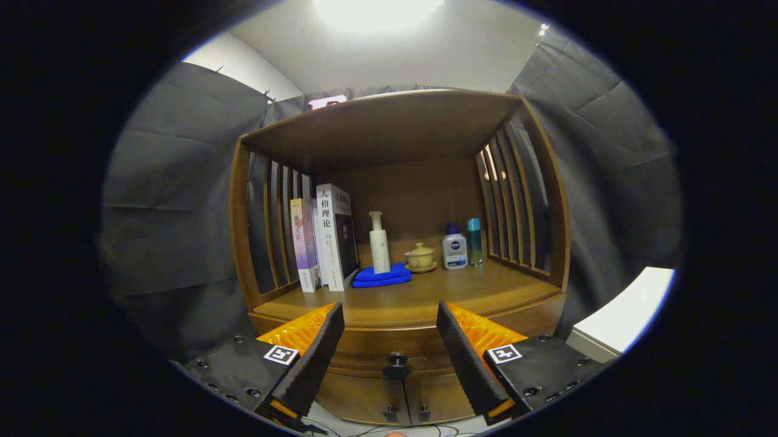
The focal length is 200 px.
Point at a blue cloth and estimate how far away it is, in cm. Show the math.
Pixel: (368, 280)
Endpoints: (353, 279), (409, 271)
Size in the image = √((409 − 353)² + (279 − 271)²) = 57 px
Real size ≈ 12.8 cm
Depth = focal length × real size ÷ size in the image = 200 × 12.8 ÷ 57 = 44.9 cm
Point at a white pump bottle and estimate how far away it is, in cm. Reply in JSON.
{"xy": [379, 246], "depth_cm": 48.8}
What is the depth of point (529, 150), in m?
0.93
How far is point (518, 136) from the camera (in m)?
1.00
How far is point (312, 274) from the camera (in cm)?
40.4
